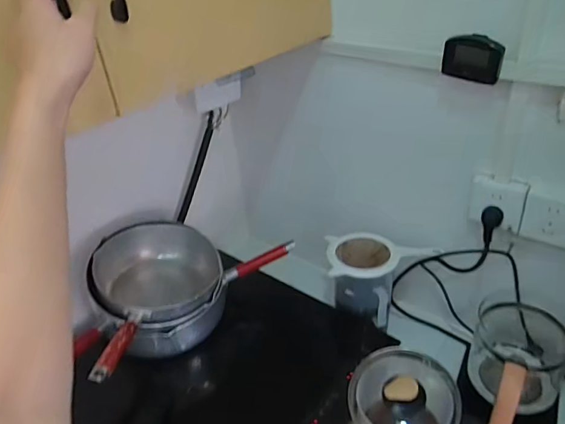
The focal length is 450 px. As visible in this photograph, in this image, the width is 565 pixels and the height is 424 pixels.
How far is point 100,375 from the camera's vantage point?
661 millimetres

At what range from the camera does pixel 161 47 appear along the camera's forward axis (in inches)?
22.80

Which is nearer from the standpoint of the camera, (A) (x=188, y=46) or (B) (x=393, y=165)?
(A) (x=188, y=46)

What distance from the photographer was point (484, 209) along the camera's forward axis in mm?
778

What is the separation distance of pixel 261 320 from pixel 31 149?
821 mm

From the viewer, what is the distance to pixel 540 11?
2.118 ft

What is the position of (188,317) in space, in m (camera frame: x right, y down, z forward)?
(-0.172, 0.194, 0.850)

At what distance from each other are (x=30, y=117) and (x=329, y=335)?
829 millimetres

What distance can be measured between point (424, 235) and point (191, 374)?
0.591 m

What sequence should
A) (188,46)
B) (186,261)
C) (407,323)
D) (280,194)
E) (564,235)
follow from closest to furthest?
(188,46), (564,235), (186,261), (407,323), (280,194)

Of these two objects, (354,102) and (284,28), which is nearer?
(284,28)

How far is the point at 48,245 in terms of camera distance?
1.047ft

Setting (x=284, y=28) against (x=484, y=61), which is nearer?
(x=484, y=61)

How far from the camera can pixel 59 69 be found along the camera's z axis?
0.365 meters

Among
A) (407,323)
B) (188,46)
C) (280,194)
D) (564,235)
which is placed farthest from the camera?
(280,194)

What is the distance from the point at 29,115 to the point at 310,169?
2.921ft

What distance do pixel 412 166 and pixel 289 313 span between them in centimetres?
45.8

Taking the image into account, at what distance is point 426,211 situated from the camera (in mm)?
1041

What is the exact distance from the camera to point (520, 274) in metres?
0.816

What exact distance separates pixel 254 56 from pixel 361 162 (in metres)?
0.508

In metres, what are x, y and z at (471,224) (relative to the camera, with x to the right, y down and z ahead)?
(0.344, 0.023, 0.805)

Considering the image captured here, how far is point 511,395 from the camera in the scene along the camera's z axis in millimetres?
670

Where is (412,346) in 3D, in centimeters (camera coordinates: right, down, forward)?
(30.3, 31.2, 103.8)
